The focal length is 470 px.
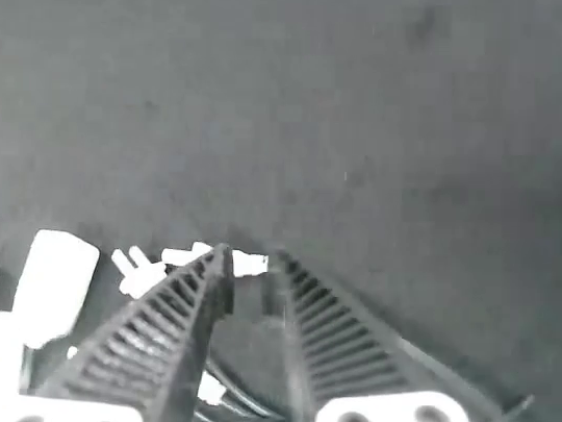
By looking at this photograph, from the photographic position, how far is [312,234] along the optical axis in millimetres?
213

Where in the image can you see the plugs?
(145, 279)

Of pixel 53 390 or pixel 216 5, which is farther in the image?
pixel 216 5

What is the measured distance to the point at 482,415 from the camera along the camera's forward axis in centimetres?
17.5

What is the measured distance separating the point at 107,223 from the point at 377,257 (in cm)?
14.8

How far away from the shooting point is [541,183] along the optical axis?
184 millimetres

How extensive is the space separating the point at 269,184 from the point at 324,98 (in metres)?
0.05

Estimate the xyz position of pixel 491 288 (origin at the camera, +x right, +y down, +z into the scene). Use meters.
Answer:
(0.079, 0.029, 0.183)

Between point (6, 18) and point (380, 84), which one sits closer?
point (380, 84)

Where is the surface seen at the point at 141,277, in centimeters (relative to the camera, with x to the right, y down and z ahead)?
(-7.0, 3.3, 23.6)

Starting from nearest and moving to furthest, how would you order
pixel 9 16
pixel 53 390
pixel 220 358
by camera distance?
pixel 53 390 → pixel 220 358 → pixel 9 16

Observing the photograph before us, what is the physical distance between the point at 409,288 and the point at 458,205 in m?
0.04

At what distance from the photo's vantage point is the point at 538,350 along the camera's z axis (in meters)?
0.17

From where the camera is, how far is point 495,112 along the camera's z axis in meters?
0.20

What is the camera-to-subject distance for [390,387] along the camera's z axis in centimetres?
8.5

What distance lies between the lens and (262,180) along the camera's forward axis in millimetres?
229

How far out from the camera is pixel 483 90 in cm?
20.0
